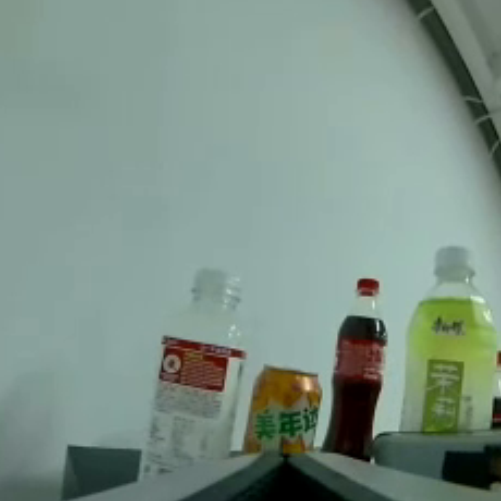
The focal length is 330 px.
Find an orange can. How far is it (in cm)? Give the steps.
Pixel: (286, 406)
Endpoints: (252, 408), (316, 418)
Apparent span = √((316 - 252)² + (418 - 408)²) = 65 px
True span ≈ 5.9 cm
Depth = focal length × true span / apparent span = 330 × 5.9 / 65 = 30.0 cm
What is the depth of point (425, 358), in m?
0.202
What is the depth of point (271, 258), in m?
0.556
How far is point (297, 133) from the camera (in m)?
0.608
